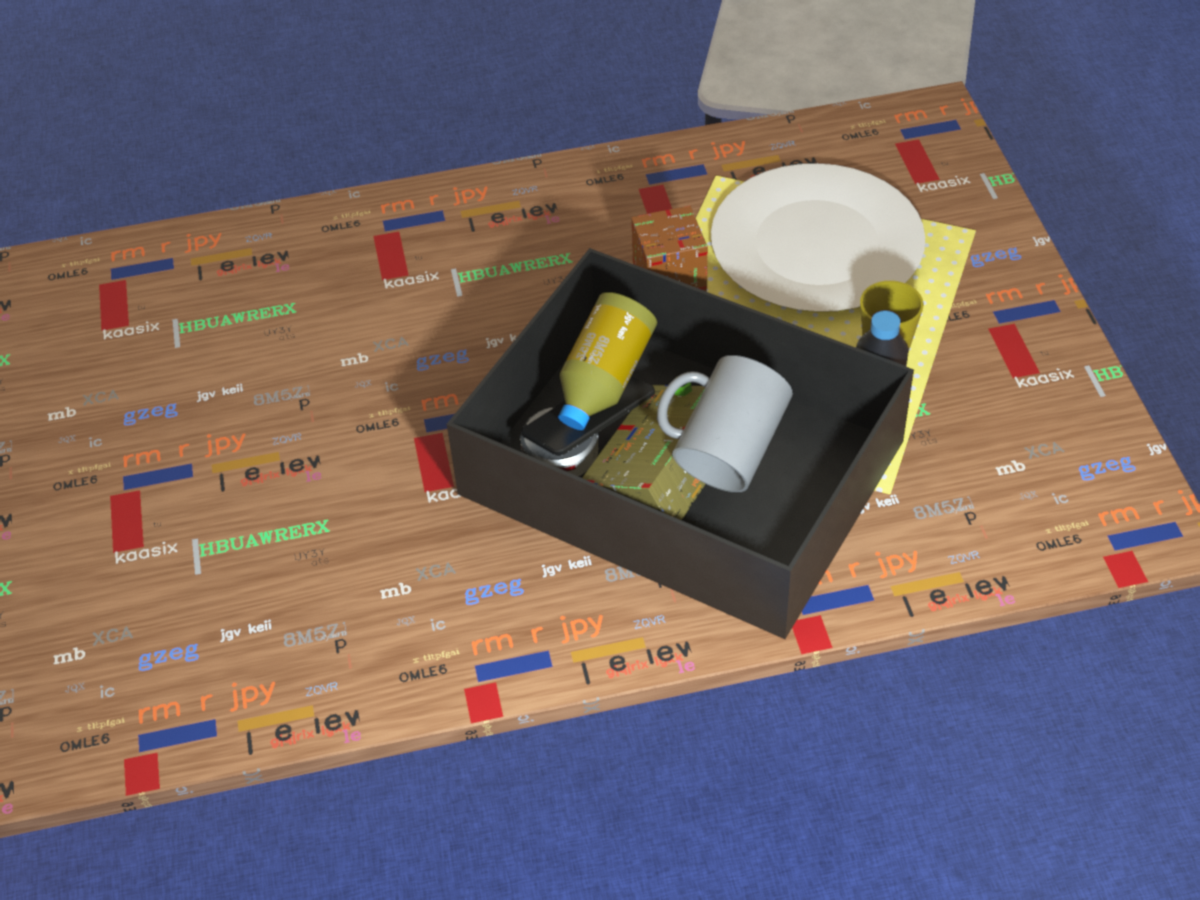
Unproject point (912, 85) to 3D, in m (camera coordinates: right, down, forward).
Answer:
(0.525, -0.612, 2.956)

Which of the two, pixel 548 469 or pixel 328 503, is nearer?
pixel 548 469

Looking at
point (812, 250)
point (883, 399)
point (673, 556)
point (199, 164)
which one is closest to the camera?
point (673, 556)

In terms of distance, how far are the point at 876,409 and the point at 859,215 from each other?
35.4cm

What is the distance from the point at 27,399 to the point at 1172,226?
2.233 m

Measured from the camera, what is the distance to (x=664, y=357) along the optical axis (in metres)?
2.057

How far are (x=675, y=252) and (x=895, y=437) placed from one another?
0.324 meters

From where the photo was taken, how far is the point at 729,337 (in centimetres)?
198.8

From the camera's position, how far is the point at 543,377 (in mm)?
2021

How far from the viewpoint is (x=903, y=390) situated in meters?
1.864

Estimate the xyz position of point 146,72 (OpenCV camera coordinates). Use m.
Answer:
(-0.977, -0.813, 3.794)

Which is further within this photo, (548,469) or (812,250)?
(812,250)

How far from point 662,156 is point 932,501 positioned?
2.106 feet

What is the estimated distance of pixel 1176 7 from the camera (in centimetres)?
380.5

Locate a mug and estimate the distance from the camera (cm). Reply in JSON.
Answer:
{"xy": [728, 421], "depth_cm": 178.7}

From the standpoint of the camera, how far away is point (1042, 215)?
3407 mm

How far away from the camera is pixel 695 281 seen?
2.033m

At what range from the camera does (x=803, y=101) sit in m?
2.940
